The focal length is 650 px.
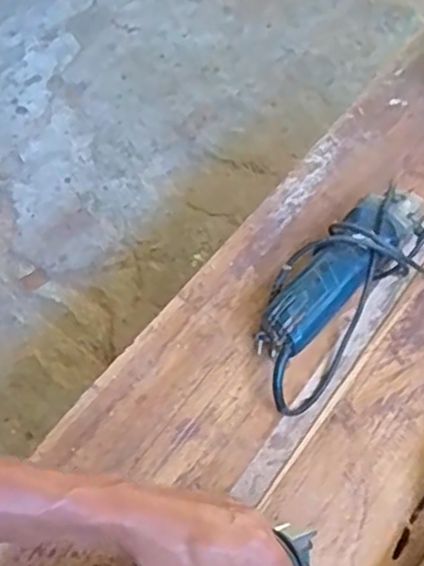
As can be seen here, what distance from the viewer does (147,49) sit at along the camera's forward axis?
2.071 meters

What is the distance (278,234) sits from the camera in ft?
2.729

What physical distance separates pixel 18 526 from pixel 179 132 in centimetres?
162.6

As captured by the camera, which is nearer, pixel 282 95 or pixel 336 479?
pixel 336 479

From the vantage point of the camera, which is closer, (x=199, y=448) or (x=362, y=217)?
(x=199, y=448)

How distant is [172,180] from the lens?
1.826 m

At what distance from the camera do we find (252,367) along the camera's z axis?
0.736 meters

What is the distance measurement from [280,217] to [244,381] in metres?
0.233

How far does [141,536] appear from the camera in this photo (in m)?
0.398

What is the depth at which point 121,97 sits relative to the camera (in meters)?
1.962

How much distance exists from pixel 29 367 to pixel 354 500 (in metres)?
1.057

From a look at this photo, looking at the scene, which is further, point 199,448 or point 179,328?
point 179,328

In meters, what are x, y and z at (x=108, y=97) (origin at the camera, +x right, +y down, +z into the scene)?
(-0.307, -0.539, 1.951)

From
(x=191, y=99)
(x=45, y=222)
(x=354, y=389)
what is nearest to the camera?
(x=354, y=389)

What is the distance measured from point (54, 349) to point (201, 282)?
2.995ft

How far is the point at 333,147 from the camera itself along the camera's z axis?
0.908 metres

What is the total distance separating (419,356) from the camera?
74.6 centimetres

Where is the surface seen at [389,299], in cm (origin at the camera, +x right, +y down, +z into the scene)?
(21.2, 2.1, 78.7)

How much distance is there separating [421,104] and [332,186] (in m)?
0.197

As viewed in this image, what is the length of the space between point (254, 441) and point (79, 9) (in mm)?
1851

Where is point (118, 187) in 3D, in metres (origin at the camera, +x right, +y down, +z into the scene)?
(-0.258, -0.256, 1.797)

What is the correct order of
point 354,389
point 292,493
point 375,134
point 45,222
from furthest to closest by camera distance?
point 45,222, point 375,134, point 354,389, point 292,493

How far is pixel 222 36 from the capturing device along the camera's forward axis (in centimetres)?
209.5
